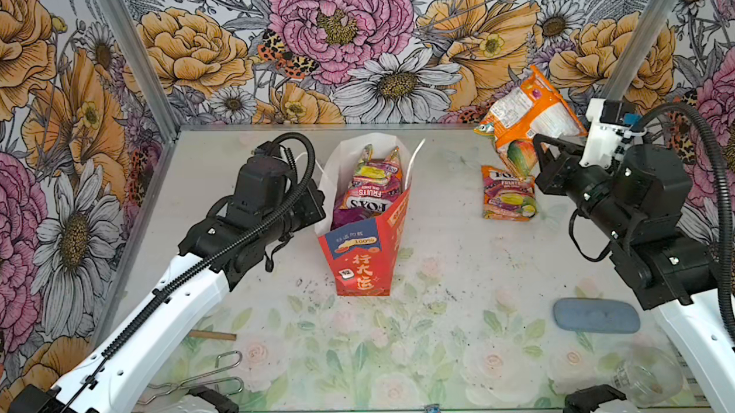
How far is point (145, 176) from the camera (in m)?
1.146
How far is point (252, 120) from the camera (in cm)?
126.9
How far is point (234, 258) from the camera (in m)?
0.521
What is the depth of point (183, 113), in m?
1.245
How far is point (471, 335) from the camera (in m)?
0.877
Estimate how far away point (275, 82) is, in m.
1.163
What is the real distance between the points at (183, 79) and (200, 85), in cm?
4.2
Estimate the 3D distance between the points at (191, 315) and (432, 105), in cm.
89.7
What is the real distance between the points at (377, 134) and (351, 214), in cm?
17.0
